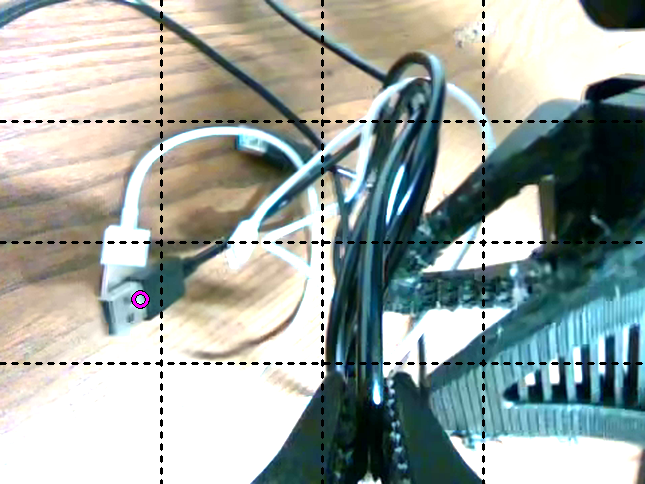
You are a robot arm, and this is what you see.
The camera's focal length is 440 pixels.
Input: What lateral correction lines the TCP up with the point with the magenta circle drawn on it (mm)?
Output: Left 82 mm.
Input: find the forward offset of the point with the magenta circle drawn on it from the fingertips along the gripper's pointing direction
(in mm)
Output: 61 mm.
